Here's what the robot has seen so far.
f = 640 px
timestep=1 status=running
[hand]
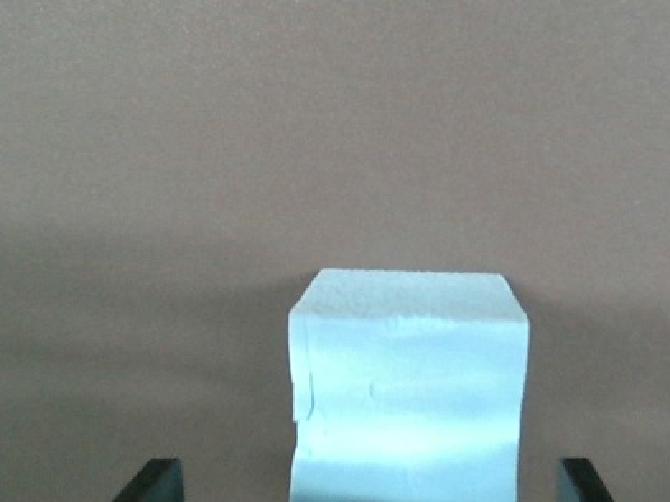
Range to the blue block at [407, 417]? 0.156 meters
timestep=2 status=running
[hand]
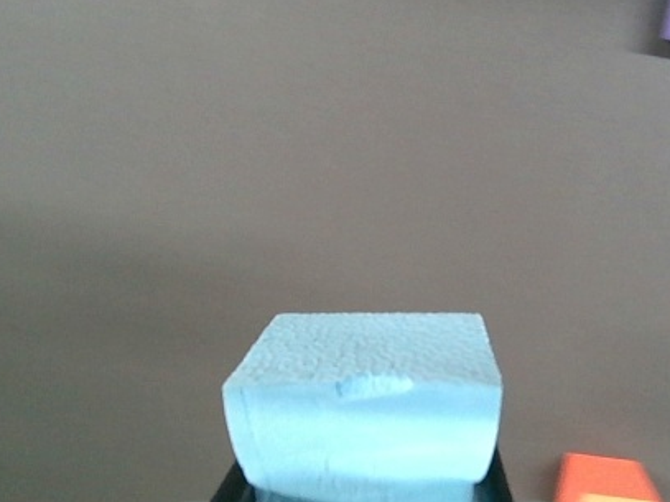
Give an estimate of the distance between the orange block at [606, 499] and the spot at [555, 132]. 0.301 meters
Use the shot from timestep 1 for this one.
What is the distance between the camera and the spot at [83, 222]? 0.215 meters
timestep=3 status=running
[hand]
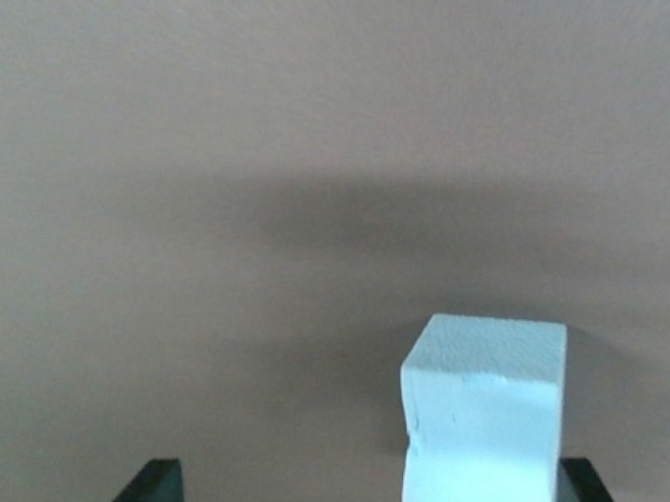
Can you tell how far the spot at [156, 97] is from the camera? 0.309 meters
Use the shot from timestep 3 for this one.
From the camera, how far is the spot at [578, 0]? 0.235 meters
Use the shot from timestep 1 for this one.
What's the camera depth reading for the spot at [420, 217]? 0.204 meters
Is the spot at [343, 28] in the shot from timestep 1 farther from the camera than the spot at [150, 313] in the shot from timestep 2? no
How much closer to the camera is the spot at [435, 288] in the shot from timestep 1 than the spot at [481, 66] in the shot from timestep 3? 0.070 meters
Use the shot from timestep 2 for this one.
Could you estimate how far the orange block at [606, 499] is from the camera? 0.497 meters
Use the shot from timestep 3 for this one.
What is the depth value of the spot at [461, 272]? 0.280 meters
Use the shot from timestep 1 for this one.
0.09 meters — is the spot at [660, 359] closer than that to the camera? no
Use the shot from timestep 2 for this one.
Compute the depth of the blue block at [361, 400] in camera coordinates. 0.131 meters
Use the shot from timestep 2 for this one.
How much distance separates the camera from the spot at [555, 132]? 0.489 meters
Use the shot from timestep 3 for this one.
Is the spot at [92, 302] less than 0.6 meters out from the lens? yes
